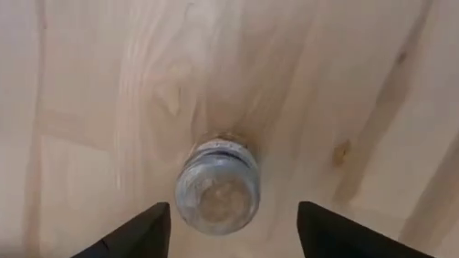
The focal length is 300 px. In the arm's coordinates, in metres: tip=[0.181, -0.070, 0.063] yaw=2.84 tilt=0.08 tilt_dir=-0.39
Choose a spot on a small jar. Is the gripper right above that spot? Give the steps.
Small jar: at (217, 182)
Spot straight below the gripper: (230, 198)
Offset right in the image ≈ -0.006 m
Offset up in the image ≈ 0.006 m
Image right, in the arm's axes = (cos(yaw), sin(yaw)) = (cos(2.84), sin(2.84)) = (-0.955, 0.297)
Image up, in the arm's axes = (-sin(yaw), cos(yaw)) = (-0.297, -0.955)
Move = offset right × image right + offset up × image up = -0.006 × (-0.955, 0.297) + 0.006 × (-0.297, -0.955) = (0.004, -0.008) m
Target = tip + move = (0.181, -0.070) + (0.004, -0.008) = (0.185, -0.078) m
Length of the move = √(0.004² + (-0.008)²) = 0.009 m
Lined up (within 0.02 m)? 0.009 < 0.02, so yes
